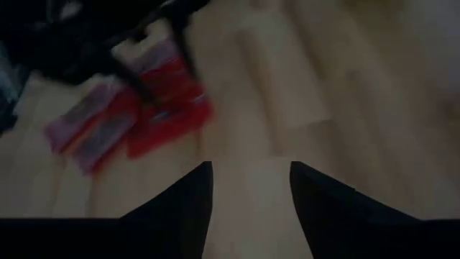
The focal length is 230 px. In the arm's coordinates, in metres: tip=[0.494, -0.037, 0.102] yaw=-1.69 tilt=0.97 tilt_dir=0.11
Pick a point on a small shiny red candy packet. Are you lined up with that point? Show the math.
Small shiny red candy packet: at (101, 143)
Spot straight below the gripper: (284, 219)
Error right in the picture ≈ -0.216 m
Error up in the picture ≈ 0.103 m
Picture right, in the arm's axes = (cos(yaw), sin(yaw)) = (cos(-1.69), sin(-1.69)) = (-0.119, -0.993)
Picture up, in the arm's axes = (-sin(yaw), cos(yaw)) = (0.993, -0.119)
Move = error right * picture right + error up * picture up = -0.216 * (-0.119, -0.993) + 0.103 * (0.993, -0.119) = (0.128, 0.202) m
Goal = tip + move = (0.494, -0.037) + (0.128, 0.202) = (0.622, 0.165) m
Length of the move = sqrt(0.128^2 + 0.202^2) = 0.239 m
Lined up (within 0.02 m)? 0.239 >= 0.02, so no
